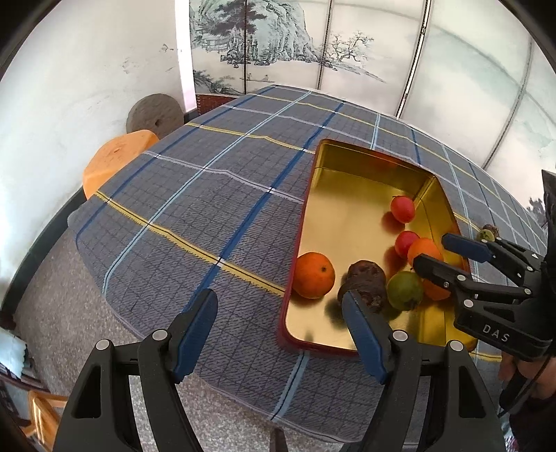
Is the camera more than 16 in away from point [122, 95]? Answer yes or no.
yes
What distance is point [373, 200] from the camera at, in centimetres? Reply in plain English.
The estimated depth of point [373, 200] from the camera is 25.6 cm.
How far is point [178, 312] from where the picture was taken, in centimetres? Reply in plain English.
Point [178, 312] appears at a camera distance of 16.1 cm.
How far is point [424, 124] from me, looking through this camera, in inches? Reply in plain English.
From the viewpoint of this photo, point [424, 124] is 26.4 in away.
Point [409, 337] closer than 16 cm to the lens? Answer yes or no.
yes
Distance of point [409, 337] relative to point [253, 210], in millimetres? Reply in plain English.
The real-world distance between point [253, 210] and point [409, 337] is approximately 197 mm.
